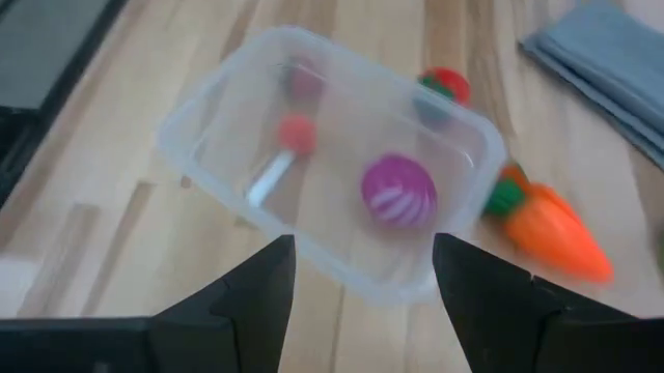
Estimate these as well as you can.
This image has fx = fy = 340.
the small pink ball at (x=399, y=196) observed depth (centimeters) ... 21.2
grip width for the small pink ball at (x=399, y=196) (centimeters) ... 4.8
